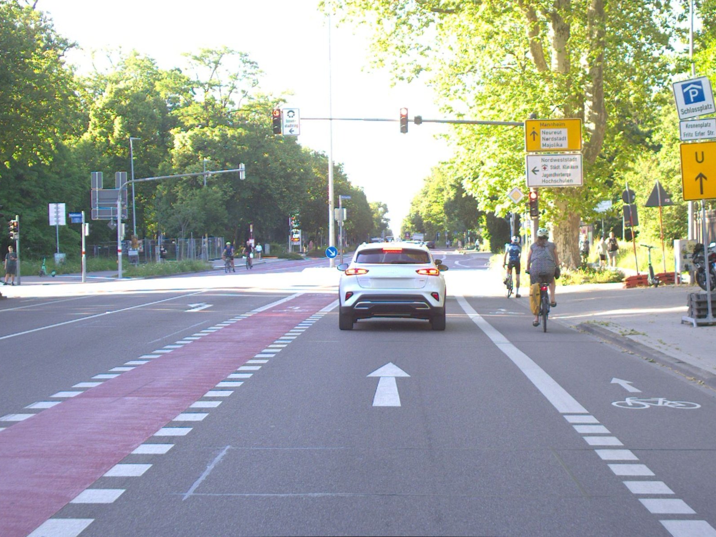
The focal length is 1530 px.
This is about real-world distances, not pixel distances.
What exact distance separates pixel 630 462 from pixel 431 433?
1881mm

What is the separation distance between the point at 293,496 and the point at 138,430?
135 inches

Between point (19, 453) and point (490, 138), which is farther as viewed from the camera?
point (490, 138)

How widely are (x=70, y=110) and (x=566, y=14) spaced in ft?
57.6

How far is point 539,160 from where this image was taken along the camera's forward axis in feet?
160

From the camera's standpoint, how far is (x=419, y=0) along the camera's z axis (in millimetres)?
49279

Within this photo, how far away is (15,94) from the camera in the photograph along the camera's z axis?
4591 centimetres

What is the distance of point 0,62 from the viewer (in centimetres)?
4025

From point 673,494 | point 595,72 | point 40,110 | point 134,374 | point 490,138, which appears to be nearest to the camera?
point 673,494

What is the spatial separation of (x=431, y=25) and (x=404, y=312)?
28.4 m

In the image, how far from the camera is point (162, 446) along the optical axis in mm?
11069

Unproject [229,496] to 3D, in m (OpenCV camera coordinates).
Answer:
(-0.75, 1.32, 8.97)

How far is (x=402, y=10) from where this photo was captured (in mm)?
49757

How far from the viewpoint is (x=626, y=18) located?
171 feet

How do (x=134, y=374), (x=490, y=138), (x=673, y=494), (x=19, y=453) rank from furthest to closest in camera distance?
(x=490, y=138) > (x=134, y=374) > (x=19, y=453) > (x=673, y=494)

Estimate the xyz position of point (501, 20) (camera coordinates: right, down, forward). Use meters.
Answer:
(4.83, -8.30, 51.64)

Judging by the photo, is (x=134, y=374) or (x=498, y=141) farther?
(x=498, y=141)

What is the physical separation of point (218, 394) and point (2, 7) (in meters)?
29.0

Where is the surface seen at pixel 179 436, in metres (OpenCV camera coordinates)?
(-1.36, 1.27, 11.70)

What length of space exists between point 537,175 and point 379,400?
38959 mm

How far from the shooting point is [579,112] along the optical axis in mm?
52715

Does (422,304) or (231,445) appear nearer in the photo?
(231,445)

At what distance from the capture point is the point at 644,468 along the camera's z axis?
1010 centimetres
